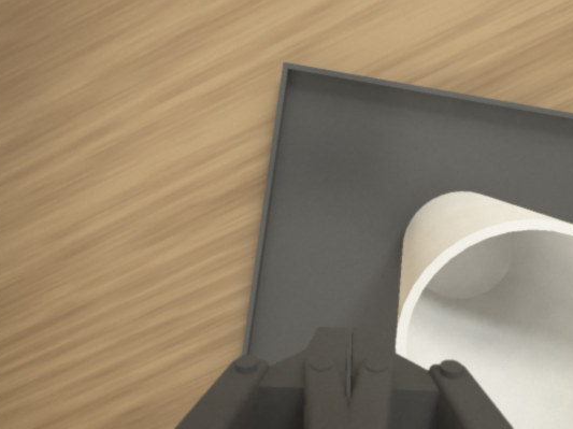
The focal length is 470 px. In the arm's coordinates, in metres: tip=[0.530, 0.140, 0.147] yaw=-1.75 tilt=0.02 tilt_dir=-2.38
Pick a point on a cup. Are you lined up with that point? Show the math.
Cup: at (525, 310)
Where the gripper would land: (348, 233)
Error right in the image ≈ 0.075 m
Error up in the image ≈ -0.022 m
Image right, in the arm's axes = (cos(yaw), sin(yaw)) = (cos(-1.75), sin(-1.75)) = (-0.178, -0.984)
Image up, in the arm's axes = (-sin(yaw), cos(yaw)) = (0.984, -0.178)
Move = error right · image right + error up · image up = 0.075 · (-0.178, -0.984) + (-0.022) · (0.984, -0.178) = (-0.035, -0.070) m
New position = tip + move = (0.530, 0.140) + (-0.035, -0.070) = (0.495, 0.070) m
Distance to move = √((-0.035)² + (-0.070)²) = 0.078 m
Lined up (within 0.02 m)? 0.078 ≥ 0.02, so no
